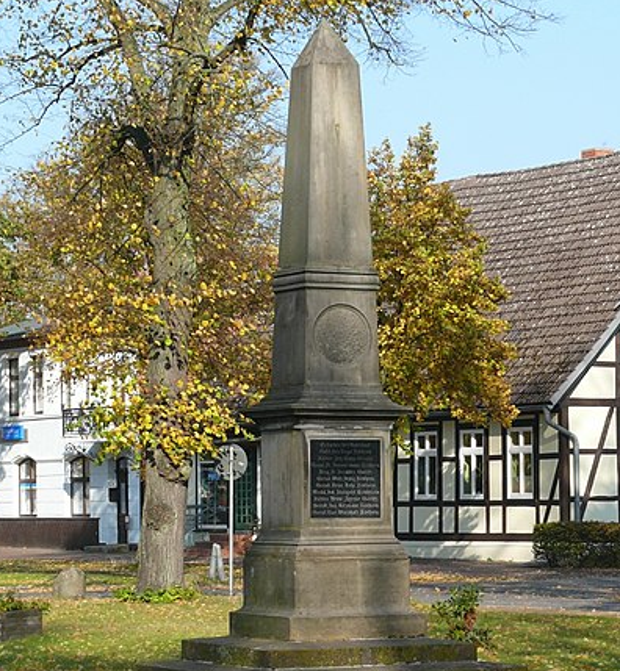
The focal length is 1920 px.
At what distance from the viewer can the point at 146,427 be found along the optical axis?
27597 millimetres

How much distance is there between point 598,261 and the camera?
1863 inches

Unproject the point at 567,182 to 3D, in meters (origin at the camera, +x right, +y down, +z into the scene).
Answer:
(7.00, -4.17, 52.06)

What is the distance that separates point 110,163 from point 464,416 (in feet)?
48.9

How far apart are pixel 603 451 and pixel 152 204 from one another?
1943cm

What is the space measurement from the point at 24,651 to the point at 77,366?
10.1 meters

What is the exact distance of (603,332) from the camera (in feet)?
147

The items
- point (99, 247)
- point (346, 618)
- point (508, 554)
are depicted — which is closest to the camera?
point (346, 618)

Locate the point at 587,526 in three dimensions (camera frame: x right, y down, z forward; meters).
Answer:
(5.96, 4.10, 41.26)

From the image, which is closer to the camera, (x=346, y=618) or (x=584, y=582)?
(x=346, y=618)

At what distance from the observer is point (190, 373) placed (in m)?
31.0

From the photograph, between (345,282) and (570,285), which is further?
(570,285)

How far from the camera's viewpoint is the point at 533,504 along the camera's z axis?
45735mm

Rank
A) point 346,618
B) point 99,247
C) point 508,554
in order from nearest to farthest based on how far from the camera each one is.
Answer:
point 346,618, point 99,247, point 508,554

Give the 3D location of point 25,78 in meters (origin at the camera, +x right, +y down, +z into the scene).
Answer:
(-4.10, -3.71, 27.76)

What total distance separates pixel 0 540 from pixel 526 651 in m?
45.2

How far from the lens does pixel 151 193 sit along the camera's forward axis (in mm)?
28719

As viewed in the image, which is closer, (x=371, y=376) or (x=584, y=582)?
(x=371, y=376)

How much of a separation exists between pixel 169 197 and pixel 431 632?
10.1 meters

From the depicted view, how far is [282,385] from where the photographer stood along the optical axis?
1636 centimetres

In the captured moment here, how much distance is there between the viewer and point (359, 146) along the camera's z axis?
16.8 metres

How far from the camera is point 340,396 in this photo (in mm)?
16073

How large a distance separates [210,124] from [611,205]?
22.4 metres
